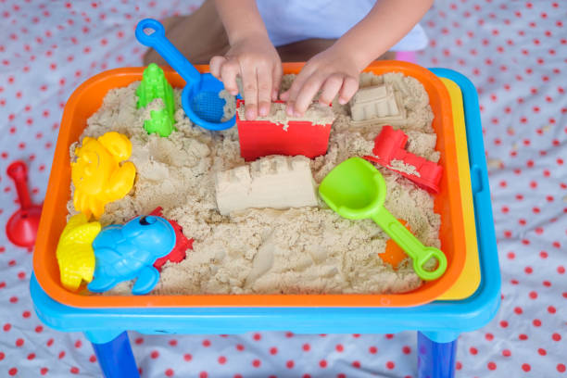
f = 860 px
Question: What's the depth of pixel (87, 97) in this frame? Answer in centimeters.
Answer: 97.3 cm

Question: What's the depth of the blue plastic toy at (195, 81) in this frame? Answer in centimeters.
Answer: 96.5 cm

Question: What's the depth of the blue plastic tray at (327, 317) in this frame? Answer in centimeters.
Answer: 81.0 cm

Question: What's the depth of the green plastic scoop at (368, 202) in this frame? Answer in centimeters.
Answer: 87.5 cm

Question: What's the depth of pixel (248, 16) in this frame? Answer in centimeters.
Answer: 99.0 cm

Question: What's the depth of the sand castle shape at (267, 184) in this frame? Answer in centimeters.
Answer: 86.9 cm

Question: Does the camera see pixel (560, 216) at a greater distance than pixel (257, 238)?
Answer: yes

Question: How distant is the sand castle shape at (267, 184) from pixel (87, 97)? Answer in centimeters.
Answer: 25.0 cm

